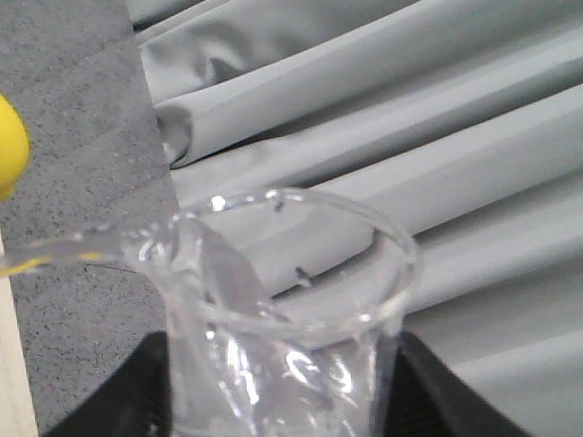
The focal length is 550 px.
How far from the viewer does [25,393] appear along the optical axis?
33.4 centimetres

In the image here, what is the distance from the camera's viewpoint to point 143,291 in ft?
1.771

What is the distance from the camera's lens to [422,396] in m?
0.090

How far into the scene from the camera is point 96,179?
0.535m

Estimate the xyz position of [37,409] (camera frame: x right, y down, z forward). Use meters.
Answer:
(-0.165, 0.124, 0.361)

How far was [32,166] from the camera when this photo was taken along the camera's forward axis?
0.450 metres

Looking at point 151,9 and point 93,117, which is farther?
point 151,9

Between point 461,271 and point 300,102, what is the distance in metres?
0.272

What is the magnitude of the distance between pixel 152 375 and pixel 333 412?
3.6cm

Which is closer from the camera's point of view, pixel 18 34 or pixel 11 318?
pixel 11 318

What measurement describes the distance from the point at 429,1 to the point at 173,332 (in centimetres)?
59.9

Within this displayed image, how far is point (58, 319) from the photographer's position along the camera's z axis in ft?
1.353

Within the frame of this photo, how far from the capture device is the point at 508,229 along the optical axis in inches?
23.13

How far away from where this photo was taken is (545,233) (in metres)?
0.562

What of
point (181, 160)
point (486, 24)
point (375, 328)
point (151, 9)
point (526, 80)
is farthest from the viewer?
point (151, 9)

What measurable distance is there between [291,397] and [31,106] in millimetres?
452

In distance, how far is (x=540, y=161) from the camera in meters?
0.576

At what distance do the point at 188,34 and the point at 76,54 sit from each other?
0.603 ft

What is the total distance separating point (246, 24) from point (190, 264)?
0.570m

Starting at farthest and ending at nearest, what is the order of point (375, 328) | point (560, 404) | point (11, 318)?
1. point (560, 404)
2. point (11, 318)
3. point (375, 328)

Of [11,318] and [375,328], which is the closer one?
[375,328]

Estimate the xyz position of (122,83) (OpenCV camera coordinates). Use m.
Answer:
(-0.203, -0.162, 0.667)

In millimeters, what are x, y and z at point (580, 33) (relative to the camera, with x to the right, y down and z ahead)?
(308, -197, 602)
